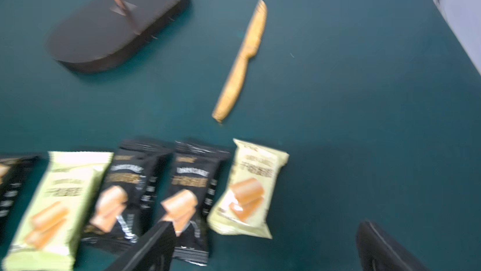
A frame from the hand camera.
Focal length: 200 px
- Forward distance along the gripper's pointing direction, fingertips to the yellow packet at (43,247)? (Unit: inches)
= 1.5
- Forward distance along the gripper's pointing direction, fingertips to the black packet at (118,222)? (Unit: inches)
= 1.9
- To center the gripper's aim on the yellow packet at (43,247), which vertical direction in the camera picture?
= down
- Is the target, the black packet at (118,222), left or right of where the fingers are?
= left
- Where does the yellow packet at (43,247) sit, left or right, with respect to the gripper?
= left
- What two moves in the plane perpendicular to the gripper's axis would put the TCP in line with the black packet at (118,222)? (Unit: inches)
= left: 4.5, then down: 2.0
